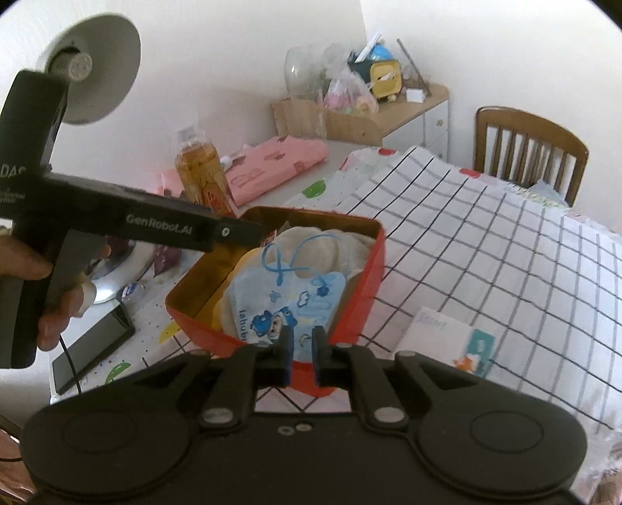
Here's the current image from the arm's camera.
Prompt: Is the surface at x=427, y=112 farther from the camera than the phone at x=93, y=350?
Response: yes

